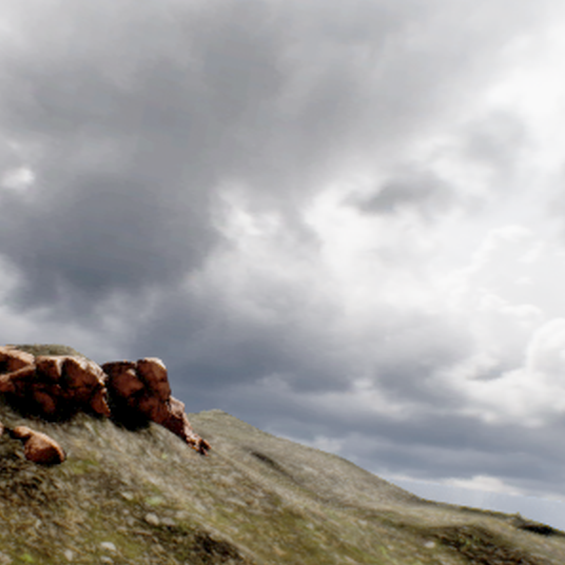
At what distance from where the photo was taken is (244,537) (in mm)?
50979

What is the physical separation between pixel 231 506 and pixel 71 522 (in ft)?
59.0

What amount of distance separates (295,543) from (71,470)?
21.1 m

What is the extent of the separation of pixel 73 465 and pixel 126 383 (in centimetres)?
1871

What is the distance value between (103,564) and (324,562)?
20927 mm

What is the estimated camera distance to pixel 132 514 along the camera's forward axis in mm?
46046

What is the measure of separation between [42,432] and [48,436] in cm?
181

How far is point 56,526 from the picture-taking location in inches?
1605

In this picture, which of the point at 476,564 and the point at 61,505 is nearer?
the point at 61,505

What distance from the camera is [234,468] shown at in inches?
2599

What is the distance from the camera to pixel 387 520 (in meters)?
72.5

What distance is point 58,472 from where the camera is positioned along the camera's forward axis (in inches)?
1831

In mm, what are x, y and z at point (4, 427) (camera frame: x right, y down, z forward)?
(-24462, 12876, 49769)

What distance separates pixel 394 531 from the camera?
68.5 m

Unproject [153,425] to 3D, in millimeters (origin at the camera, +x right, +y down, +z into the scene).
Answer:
(-14585, 16049, 64893)

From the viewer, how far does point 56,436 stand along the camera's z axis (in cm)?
5218

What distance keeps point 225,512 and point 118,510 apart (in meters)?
11.8

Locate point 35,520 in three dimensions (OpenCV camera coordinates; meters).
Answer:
(-17.74, 17.13, 40.46)

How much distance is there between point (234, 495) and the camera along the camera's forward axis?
5918 cm
